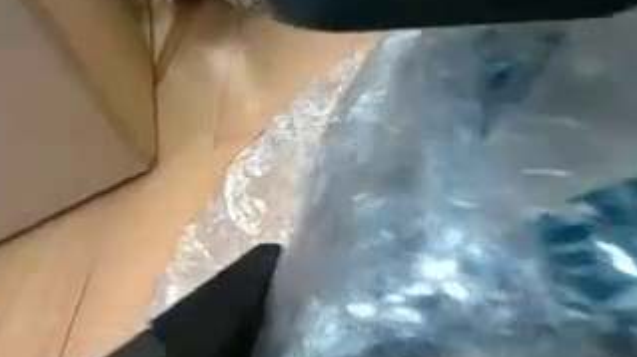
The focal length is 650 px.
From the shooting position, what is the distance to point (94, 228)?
229 mm

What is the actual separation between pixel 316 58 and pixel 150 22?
0.412ft

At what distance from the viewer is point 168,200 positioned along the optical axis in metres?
0.225

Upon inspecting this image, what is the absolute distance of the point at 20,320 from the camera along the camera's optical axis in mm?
207

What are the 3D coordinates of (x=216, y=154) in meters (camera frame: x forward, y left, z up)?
(0.235, 0.037, 0.009)

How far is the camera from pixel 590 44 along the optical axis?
3.26 inches

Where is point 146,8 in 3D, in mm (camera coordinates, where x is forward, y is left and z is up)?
(344, 91, 91)

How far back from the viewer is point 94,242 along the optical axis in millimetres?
223

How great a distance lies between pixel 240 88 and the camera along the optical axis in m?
0.262

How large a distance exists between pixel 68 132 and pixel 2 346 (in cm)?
7.1

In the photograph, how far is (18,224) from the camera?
0.783 ft

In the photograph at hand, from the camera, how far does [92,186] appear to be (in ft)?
0.778

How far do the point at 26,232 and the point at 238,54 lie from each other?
11.3cm

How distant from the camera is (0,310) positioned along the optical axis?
215 mm

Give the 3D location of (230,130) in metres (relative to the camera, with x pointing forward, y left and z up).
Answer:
(0.243, 0.033, 0.018)
